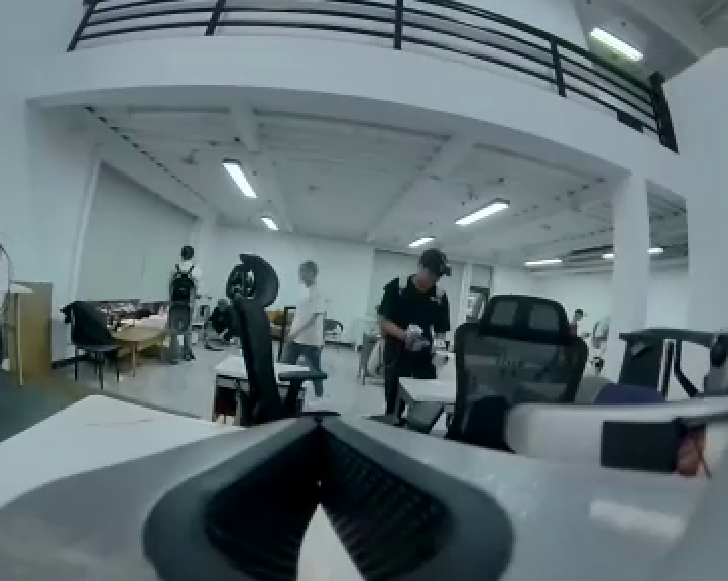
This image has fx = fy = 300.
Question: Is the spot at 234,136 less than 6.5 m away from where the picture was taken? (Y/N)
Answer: Y

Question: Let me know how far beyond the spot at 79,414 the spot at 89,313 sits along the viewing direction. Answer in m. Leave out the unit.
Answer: 1.93

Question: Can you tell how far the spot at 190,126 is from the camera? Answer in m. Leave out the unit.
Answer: 2.54

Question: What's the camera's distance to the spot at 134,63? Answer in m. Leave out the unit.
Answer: 1.49

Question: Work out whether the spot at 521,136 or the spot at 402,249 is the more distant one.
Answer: spot at 402,249

